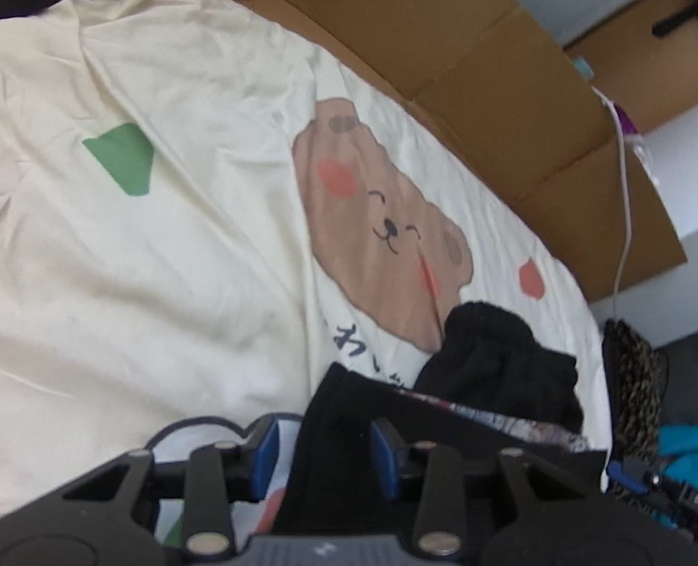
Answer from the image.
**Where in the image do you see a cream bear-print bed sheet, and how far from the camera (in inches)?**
(114,224), 7 in

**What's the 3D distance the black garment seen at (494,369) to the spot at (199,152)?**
roughly 9 in

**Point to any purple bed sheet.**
not found

